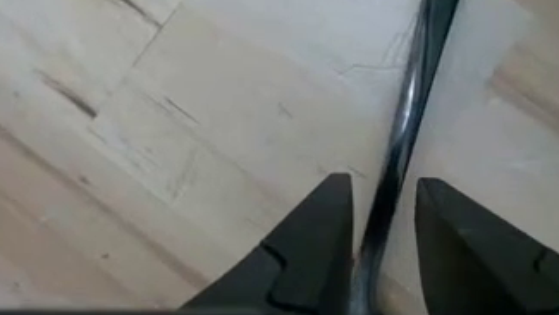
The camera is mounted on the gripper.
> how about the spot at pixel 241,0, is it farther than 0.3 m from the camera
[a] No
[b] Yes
a
